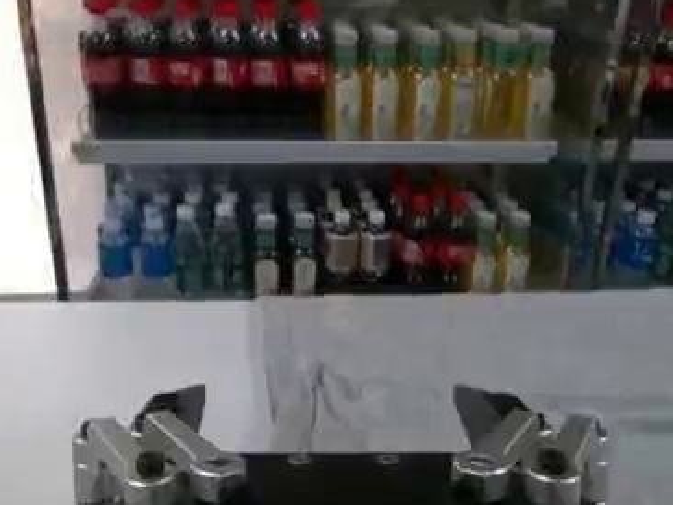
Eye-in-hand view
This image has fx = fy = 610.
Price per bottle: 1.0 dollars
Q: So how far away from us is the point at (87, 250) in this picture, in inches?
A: 44.9 inches
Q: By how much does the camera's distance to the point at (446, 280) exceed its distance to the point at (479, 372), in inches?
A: 36.3 inches
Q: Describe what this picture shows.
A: An open robot gripper faces a white surface with a wrinkled pale cloth or sheet on it, in front of shelves stocked with bottled drinks.
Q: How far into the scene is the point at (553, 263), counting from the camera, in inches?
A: 48.6 inches
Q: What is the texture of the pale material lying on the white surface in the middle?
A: It is wrinkled, with visible creases and folds.
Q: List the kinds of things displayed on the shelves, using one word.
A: Bottles
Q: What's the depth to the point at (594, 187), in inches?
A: 43.8 inches
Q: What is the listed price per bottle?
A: The listed price is 1.0 dollars per bottle.
